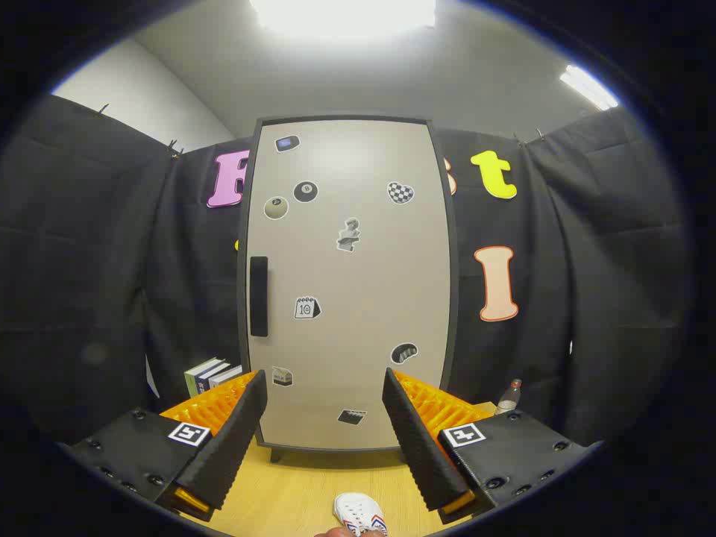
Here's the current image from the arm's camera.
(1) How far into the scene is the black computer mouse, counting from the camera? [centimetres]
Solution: Not visible
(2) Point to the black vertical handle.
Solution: (258, 296)
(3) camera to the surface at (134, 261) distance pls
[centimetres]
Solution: 74.3
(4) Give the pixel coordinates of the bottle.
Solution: (508, 397)
